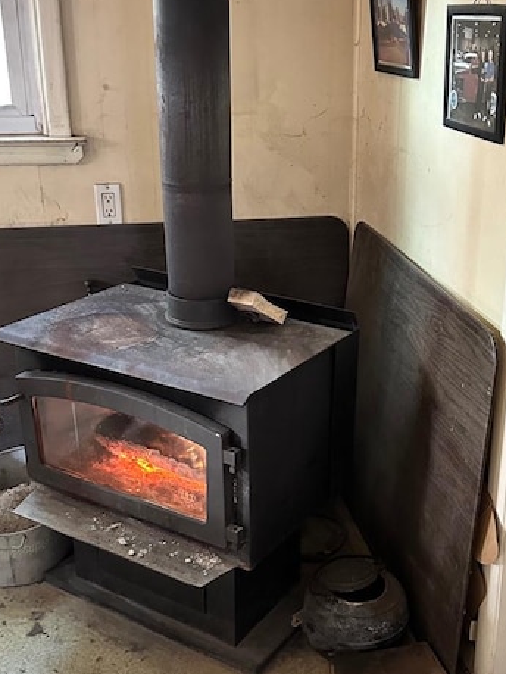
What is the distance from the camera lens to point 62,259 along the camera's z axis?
2422 mm

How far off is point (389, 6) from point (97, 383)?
115 centimetres

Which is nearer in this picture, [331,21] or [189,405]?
[189,405]

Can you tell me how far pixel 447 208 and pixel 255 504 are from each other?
0.76 meters

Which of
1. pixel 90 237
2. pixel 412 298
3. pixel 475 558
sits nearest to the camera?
pixel 475 558

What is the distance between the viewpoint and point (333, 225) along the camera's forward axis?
252cm

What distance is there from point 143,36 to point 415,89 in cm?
78

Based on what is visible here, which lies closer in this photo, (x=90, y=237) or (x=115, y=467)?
(x=115, y=467)

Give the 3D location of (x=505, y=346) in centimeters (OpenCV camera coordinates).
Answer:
(48, 2, 160)

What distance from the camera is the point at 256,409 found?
1.64m

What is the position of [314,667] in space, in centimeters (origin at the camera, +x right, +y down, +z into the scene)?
(14, 74, 189)

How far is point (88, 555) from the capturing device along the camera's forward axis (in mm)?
2137

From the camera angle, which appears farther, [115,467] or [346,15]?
[346,15]

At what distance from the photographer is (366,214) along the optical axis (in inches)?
95.1

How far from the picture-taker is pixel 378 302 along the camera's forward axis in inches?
88.6

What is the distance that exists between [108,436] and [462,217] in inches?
37.0

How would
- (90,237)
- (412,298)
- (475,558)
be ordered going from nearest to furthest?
1. (475,558)
2. (412,298)
3. (90,237)

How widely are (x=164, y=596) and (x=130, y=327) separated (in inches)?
25.4

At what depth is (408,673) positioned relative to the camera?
177cm

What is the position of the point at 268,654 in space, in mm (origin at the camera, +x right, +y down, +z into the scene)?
(35, 705, 1885)

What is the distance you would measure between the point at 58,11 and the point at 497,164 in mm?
1267

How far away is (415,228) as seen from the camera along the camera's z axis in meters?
2.05

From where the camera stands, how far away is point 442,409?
72.0 inches
